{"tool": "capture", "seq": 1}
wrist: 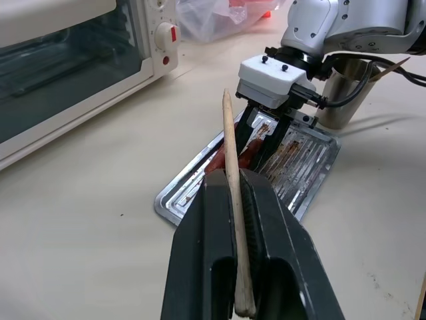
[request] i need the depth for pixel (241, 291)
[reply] 6.6 centimeters.
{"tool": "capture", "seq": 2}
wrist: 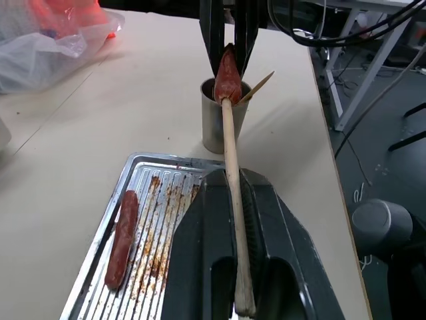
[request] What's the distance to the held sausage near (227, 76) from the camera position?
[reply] 16.6 centimeters.
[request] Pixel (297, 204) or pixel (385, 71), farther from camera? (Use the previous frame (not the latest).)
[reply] Pixel (385, 71).
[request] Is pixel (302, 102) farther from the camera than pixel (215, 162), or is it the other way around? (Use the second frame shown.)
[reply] Pixel (302, 102).
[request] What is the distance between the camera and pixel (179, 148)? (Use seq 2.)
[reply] 34.6 centimeters.
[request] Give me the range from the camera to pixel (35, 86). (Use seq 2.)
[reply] 41.1 centimeters.
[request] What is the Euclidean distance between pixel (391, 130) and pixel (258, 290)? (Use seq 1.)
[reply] 40.0 centimeters.
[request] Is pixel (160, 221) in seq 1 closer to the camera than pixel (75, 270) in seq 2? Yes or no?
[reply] No.
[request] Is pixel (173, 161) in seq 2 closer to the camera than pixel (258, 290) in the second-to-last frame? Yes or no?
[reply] No.
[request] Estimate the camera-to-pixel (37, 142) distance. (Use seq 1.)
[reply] 29.8 centimeters.
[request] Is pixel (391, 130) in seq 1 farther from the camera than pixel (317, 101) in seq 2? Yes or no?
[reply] No.
